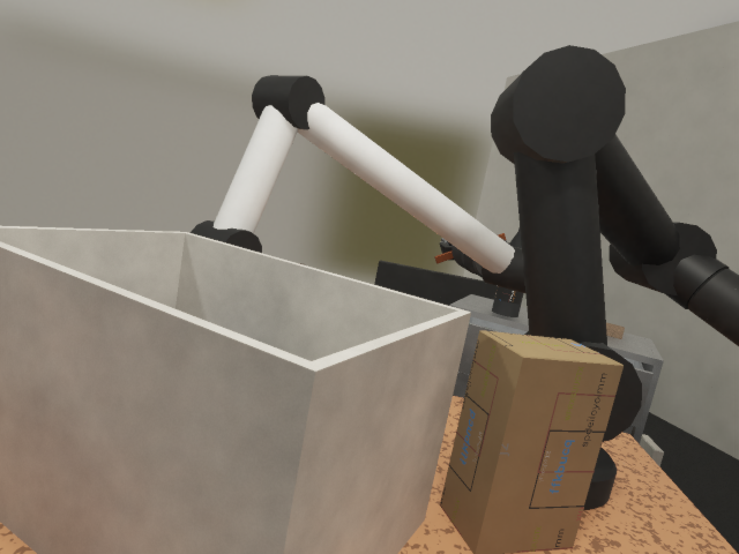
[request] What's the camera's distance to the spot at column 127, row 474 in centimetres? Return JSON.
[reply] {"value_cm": 25.2}
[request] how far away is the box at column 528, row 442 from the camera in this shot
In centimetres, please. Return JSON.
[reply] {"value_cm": 35.8}
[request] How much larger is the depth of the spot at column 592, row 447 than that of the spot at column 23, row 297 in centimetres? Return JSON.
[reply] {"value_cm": 9.0}
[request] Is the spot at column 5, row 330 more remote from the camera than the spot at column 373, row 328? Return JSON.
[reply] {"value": false}
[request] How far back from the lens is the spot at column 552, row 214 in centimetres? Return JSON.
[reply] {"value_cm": 43.6}
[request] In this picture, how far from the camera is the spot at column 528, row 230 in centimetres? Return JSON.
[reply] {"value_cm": 45.7}
